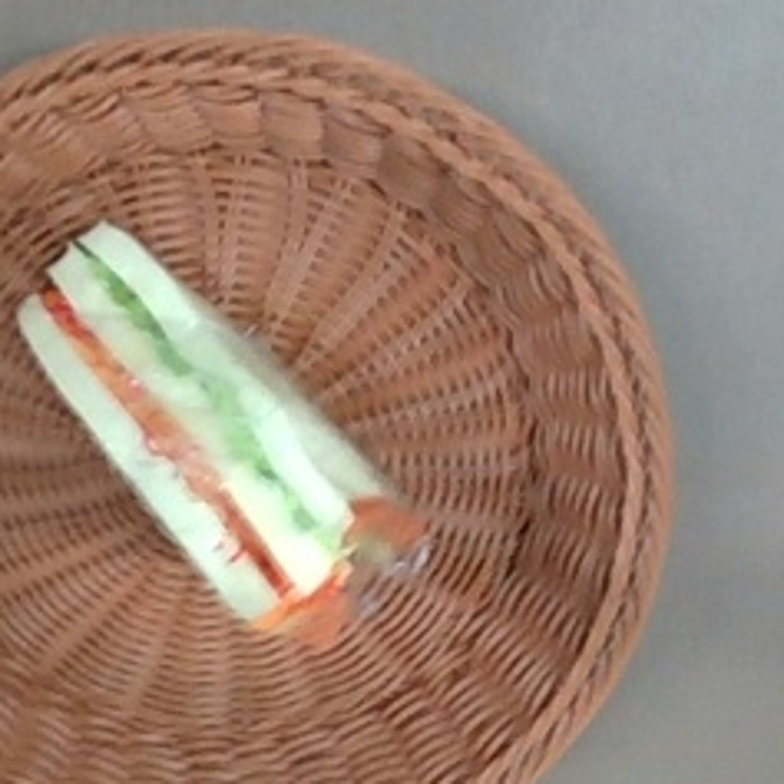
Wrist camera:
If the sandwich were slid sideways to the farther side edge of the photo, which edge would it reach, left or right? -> right
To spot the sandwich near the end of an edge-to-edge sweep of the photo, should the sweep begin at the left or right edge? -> right
